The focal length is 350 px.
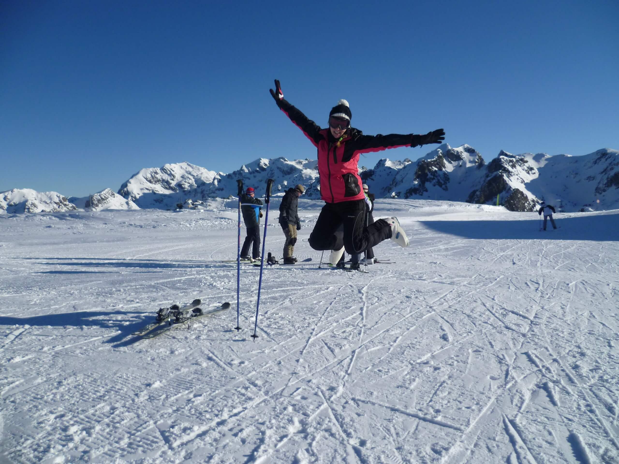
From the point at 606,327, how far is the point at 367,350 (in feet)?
9.12

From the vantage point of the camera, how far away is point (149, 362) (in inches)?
119

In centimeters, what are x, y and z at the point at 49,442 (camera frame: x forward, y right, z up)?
(206, -154, -125)

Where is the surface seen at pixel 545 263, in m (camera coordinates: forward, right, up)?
(8.62, 5.85, -0.78)

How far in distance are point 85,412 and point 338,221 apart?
3487 mm

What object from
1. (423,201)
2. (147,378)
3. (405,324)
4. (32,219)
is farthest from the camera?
(423,201)

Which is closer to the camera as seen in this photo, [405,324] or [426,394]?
[426,394]

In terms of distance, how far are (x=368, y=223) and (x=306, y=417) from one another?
5.67 metres

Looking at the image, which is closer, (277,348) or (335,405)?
(335,405)

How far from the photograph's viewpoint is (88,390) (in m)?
2.59

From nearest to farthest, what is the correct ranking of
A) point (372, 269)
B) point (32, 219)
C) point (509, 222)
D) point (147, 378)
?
point (147, 378), point (372, 269), point (32, 219), point (509, 222)

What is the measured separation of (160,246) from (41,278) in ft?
19.0

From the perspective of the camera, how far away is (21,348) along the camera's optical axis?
3.27m

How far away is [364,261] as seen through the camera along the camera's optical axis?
8102 millimetres

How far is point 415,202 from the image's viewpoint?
36.0 m

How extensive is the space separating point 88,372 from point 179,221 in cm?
1830

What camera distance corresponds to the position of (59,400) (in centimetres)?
246

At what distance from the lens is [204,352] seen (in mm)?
3230

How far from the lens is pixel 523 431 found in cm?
213

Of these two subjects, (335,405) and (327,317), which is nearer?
(335,405)

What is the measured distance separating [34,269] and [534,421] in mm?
8916

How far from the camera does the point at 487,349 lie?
3.27 m

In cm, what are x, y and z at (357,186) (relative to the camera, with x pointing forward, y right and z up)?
(462, 63, 60)
